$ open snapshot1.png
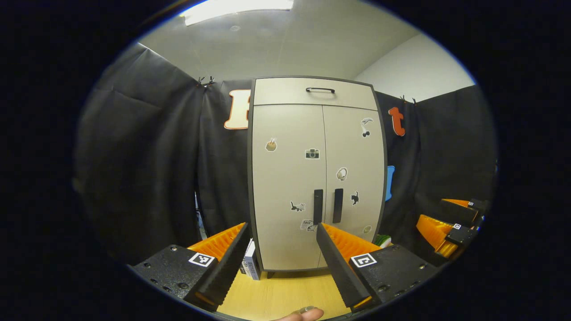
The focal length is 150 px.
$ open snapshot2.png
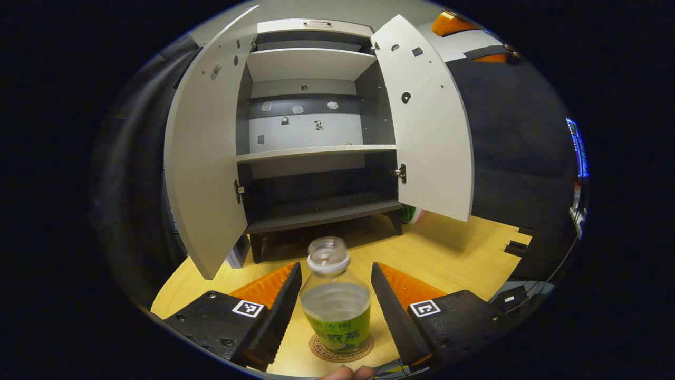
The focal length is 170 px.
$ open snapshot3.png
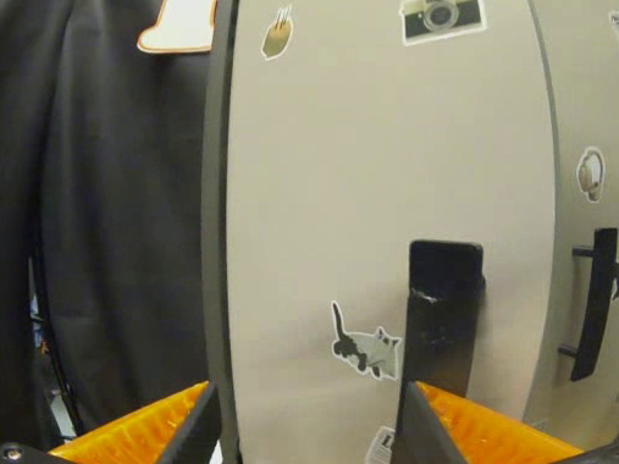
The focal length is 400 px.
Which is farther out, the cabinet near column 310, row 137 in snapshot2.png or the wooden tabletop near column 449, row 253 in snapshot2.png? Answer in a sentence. Between the cabinet near column 310, row 137 in snapshot2.png and the wooden tabletop near column 449, row 253 in snapshot2.png, the one lying at greater depth is the cabinet.
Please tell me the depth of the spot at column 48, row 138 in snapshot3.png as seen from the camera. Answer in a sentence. The distance from the camera to the spot at column 48, row 138 in snapshot3.png is 57.7 cm.
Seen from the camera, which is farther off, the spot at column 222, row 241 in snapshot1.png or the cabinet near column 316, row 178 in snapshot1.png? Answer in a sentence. Of the two, the spot at column 222, row 241 in snapshot1.png and the cabinet near column 316, row 178 in snapshot1.png, the farther is the cabinet near column 316, row 178 in snapshot1.png.
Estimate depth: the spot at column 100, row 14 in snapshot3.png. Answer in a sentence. From where the picture was taken, the spot at column 100, row 14 in snapshot3.png is about 59.4 cm away.
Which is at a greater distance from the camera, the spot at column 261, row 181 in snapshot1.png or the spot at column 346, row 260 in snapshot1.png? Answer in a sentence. Between the spot at column 261, row 181 in snapshot1.png and the spot at column 346, row 260 in snapshot1.png, the one lying at greater depth is the spot at column 261, row 181 in snapshot1.png.
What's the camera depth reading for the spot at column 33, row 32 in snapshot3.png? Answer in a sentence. In camera coordinates, the spot at column 33, row 32 in snapshot3.png has a depth of 48.2 cm.
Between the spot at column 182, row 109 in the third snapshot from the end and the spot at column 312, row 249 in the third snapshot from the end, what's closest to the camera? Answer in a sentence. For the spot at column 182, row 109 in the third snapshot from the end versus the spot at column 312, row 249 in the third snapshot from the end, closer to the camera is the spot at column 312, row 249 in the third snapshot from the end.
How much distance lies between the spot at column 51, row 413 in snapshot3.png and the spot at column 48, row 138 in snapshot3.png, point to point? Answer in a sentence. The spot at column 51, row 413 in snapshot3.png and the spot at column 48, row 138 in snapshot3.png sit about 61.1 cm from each other.
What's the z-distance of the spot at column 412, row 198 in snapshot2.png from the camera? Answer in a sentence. The distance from the camera to the spot at column 412, row 198 in snapshot2.png comes out to 43.7 cm.
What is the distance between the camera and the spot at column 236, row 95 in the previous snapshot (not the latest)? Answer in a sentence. The range from the camera to the spot at column 236, row 95 in the previous snapshot (not the latest) is 30.1 cm.
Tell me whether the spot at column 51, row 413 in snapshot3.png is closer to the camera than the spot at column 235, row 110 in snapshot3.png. No
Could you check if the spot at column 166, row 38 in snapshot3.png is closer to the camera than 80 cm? Yes
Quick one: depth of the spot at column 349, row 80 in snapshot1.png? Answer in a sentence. Looking through the camera, the spot at column 349, row 80 in snapshot1.png is about 46.9 cm away.
